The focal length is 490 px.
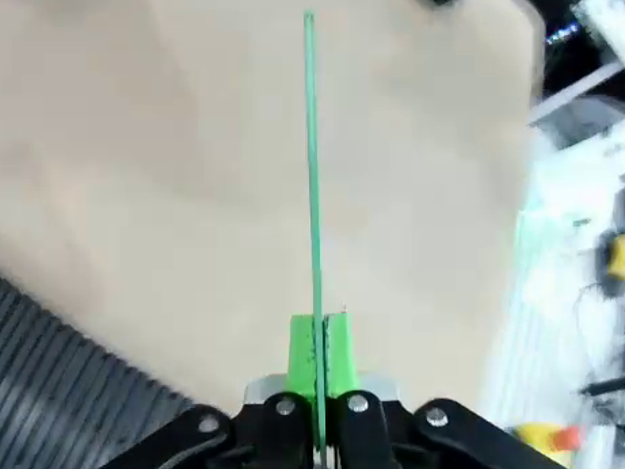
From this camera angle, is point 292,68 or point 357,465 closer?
point 357,465

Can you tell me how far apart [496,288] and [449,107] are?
21.8cm

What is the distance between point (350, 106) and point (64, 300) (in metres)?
0.317

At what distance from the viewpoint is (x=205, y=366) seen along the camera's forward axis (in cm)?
31.9

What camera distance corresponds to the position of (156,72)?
370 mm

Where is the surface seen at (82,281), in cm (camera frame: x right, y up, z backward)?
(-14.9, -3.1, -29.4)

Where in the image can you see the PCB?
(313, 179)

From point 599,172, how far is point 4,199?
0.867 metres

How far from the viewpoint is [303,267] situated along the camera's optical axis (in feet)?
1.263

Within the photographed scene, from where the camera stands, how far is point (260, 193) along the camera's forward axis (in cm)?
38.7

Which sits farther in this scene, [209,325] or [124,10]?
[124,10]

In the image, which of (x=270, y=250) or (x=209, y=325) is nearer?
(x=209, y=325)

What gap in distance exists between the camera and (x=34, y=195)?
29.3 cm

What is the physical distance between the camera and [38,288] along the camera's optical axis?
0.277 meters

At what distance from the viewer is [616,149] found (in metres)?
0.737

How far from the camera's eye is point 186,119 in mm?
372

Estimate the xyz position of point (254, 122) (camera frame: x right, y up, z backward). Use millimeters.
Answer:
(-49, 94, -404)

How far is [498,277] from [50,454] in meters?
0.450
